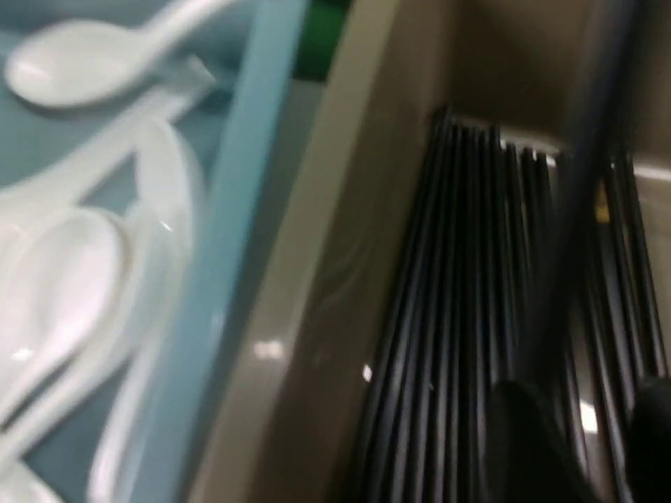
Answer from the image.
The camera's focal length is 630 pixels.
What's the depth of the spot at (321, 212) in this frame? 18.2 centimeters
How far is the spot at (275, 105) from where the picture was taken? 19.7 centimeters
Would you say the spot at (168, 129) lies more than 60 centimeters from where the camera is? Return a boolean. false
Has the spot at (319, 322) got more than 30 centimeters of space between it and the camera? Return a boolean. false
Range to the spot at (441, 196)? 27.1 centimeters
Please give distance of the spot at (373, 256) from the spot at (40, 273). 12.4 centimeters
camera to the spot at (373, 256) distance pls 22.9 centimeters
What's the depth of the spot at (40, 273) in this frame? 24.1 centimeters
